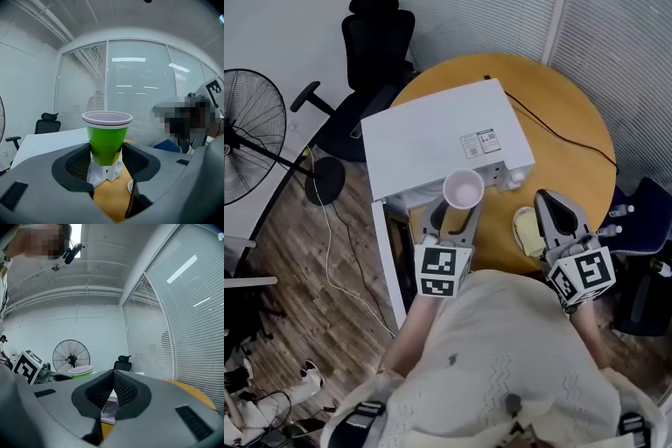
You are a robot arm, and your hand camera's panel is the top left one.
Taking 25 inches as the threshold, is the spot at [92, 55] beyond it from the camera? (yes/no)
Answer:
Yes
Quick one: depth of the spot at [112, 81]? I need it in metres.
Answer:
0.95 metres
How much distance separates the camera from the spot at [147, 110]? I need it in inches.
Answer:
35 inches
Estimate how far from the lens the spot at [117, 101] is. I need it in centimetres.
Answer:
96 centimetres
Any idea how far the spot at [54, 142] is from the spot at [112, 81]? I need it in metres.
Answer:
0.98 metres
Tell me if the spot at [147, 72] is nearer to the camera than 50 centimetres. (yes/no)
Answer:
No
